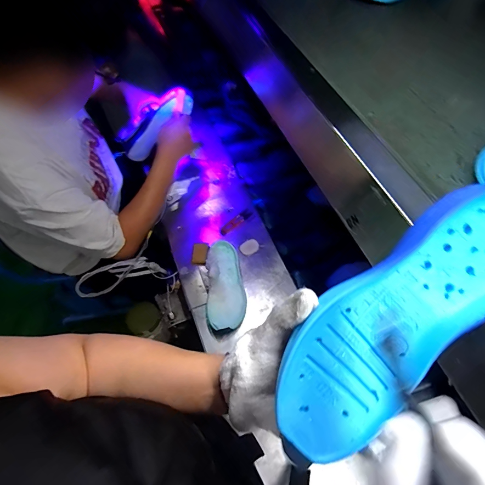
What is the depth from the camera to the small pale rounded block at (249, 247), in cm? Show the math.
Edge pixels: (240, 252), (258, 242)
Physical size across the view ≈ 4.9 cm
Apparent size = sqrt((258 - 240)^2 + (252 - 242)^2) = 21 px
Focal length ≈ 310 px
Depth = focal length * physical size / apparent size = 310 * 4.9 / 21 = 72.3 cm
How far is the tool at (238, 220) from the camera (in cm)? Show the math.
Edge pixels: (220, 233), (251, 210)
Physical size across the view ≈ 9.7 cm
Apparent size = sqrt((251 - 220)^2 + (233 - 210)^2) = 39 px
Depth = focal length * physical size / apparent size = 310 * 9.7 / 39 = 77.1 cm
